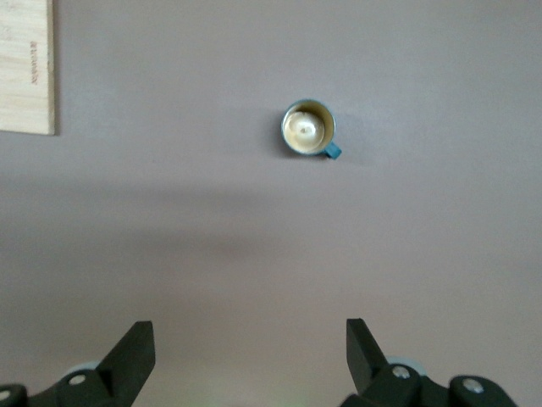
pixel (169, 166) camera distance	24 inches
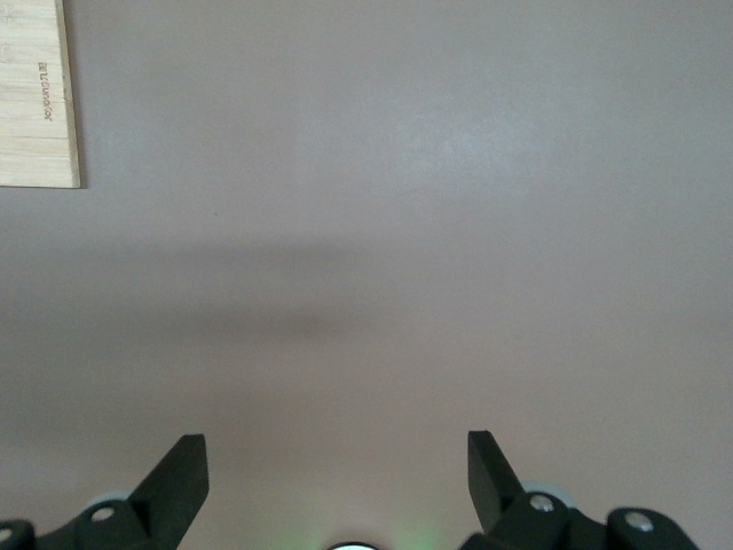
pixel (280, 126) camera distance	23 inches
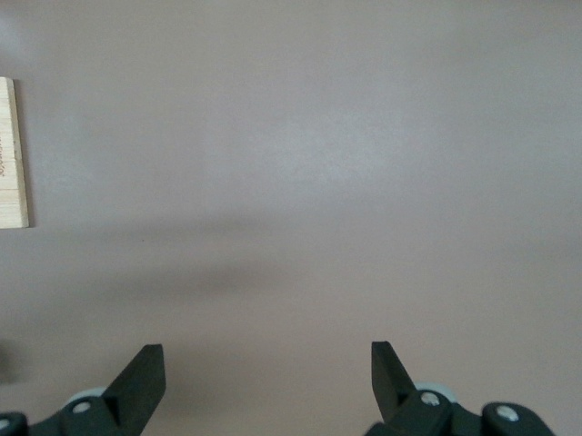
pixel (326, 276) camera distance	24 inches
